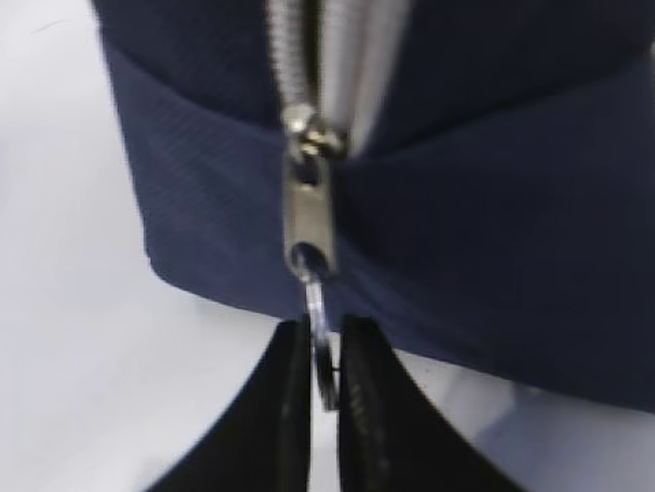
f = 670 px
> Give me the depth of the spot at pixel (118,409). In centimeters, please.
17.7
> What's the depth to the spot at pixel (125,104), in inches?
4.7
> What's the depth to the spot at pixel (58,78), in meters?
0.272
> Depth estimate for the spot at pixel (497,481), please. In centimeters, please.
7.2
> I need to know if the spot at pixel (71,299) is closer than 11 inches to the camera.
yes
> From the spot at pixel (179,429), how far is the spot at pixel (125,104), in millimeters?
89
